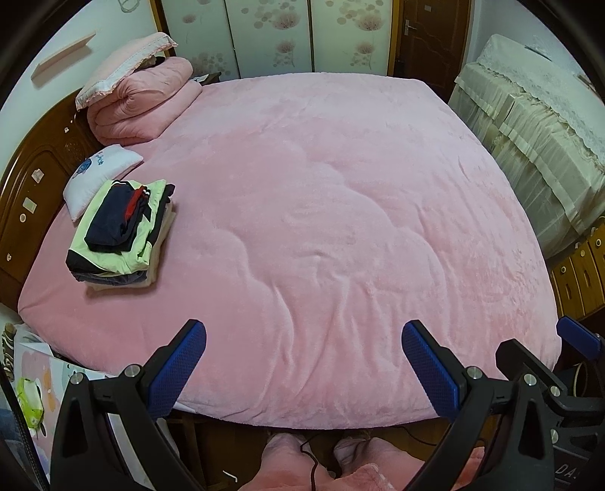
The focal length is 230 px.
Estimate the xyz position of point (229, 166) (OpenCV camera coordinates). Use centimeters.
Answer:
(-21.5, -26.6, 63.7)

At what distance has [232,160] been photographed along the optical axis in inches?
25.64

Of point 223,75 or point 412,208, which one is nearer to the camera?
point 412,208

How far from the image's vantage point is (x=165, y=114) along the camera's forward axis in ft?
2.81

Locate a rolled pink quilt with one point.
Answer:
[144,102]

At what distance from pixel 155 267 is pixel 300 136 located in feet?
1.93

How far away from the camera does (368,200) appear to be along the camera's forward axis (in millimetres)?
526

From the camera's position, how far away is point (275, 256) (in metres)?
0.47

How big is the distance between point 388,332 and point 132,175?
95.5 centimetres

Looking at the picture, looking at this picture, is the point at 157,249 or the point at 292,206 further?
the point at 292,206

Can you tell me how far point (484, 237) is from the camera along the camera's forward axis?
17.73 inches

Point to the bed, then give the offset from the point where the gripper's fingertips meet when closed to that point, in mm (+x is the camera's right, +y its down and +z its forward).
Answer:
(340, 227), offset (85, -96, 360)

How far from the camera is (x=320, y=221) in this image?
502mm

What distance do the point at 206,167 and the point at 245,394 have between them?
62.9cm

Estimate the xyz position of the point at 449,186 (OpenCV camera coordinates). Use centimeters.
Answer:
(41.8, -19.5, 54.0)

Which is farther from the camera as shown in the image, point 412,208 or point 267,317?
point 412,208

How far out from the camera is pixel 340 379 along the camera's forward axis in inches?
13.37

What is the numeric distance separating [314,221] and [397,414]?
0.43 m

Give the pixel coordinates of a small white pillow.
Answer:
(100,179)

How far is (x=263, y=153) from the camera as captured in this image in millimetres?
658
